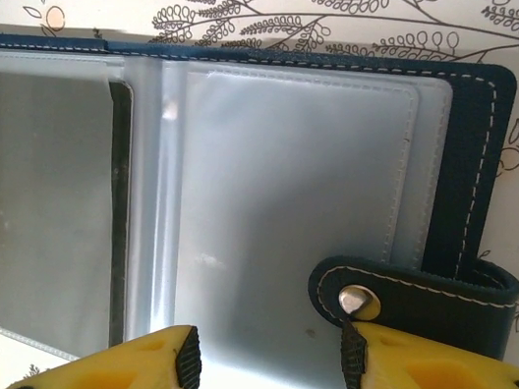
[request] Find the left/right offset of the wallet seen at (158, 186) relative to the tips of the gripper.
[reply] 3.1cm to the left
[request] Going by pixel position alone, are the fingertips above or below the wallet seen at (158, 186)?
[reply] below
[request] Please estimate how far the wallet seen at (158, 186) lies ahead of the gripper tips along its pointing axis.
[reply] approx. 2.8cm
